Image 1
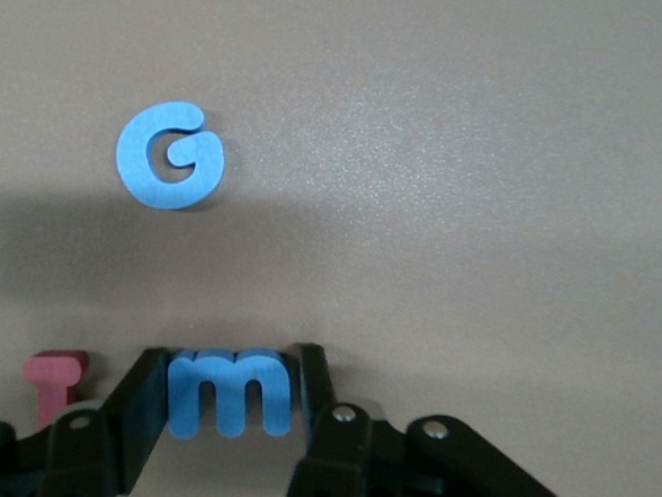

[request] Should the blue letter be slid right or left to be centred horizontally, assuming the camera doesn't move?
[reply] right
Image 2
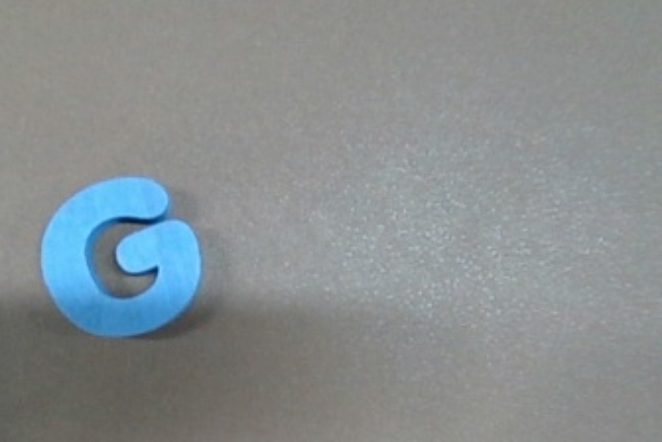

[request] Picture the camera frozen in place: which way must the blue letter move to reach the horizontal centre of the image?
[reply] right
